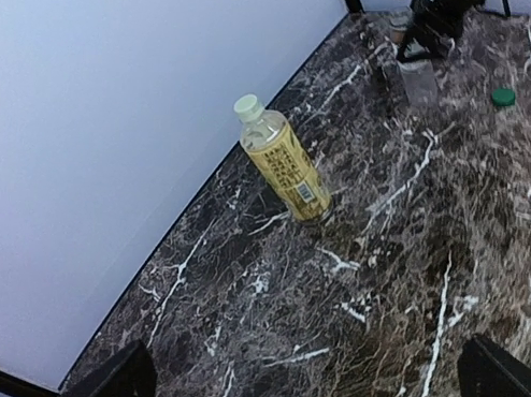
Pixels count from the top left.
Q: To keep a tool well away from the bottle at pixel (269, 140), on which side of the green screw cap at pixel (503, 96) should it wait, right or left in the image?
A: right
Q: A card covers exactly one half of the image, left or right. Which half must it be if the green screw cap at pixel (503, 96) is hidden?
A: right
